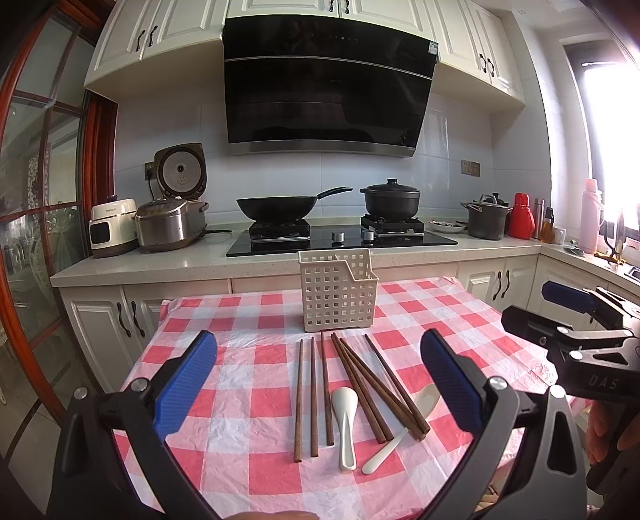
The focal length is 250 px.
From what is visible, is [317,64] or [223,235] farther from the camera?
[223,235]

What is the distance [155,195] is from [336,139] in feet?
3.103

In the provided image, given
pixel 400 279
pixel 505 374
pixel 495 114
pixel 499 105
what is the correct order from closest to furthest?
pixel 505 374 < pixel 400 279 < pixel 499 105 < pixel 495 114

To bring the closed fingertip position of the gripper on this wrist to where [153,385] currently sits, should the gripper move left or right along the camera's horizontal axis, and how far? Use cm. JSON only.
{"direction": "left", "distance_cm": 6.0}

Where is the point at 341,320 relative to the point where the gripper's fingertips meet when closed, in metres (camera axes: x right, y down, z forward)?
(0.045, 0.077, 0.345)

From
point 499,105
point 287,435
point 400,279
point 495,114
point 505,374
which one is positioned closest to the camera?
point 287,435

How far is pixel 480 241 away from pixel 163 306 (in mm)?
1179

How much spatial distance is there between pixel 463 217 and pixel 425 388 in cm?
141.8

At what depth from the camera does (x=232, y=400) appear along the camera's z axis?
0.978 feet

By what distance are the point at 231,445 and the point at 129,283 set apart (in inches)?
23.86

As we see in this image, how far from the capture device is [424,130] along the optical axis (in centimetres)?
118.2

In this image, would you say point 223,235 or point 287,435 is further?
point 223,235

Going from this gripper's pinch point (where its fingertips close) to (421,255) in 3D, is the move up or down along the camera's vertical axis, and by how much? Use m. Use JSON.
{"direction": "up", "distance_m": 0.060}

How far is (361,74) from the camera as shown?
79.4 centimetres

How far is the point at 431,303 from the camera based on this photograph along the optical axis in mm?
575

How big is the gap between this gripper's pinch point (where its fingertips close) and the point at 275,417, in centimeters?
22.7

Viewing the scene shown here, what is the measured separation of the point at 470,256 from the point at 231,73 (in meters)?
1.137

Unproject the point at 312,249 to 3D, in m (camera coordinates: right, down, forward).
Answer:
(-0.019, -0.043, 0.739)

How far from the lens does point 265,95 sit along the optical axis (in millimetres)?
821

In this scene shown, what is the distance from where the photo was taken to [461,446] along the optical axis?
0.198 metres

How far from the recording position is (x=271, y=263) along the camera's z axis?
2.082 ft

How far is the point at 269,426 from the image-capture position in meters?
0.258

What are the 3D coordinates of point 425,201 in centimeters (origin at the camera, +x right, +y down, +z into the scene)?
(61.8, -35.6, 130.8)

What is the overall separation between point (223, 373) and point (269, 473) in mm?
196

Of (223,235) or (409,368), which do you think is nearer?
(409,368)

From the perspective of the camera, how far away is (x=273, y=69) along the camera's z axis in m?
0.739

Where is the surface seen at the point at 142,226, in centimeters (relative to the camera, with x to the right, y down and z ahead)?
(-64.5, -13.5, 72.6)
